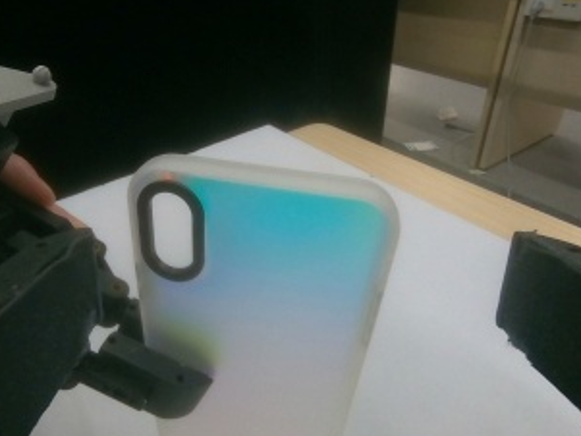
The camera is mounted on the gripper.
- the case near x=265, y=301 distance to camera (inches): 5.0
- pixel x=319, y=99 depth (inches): 64.5
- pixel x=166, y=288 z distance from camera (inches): 5.1
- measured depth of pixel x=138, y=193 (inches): 4.5
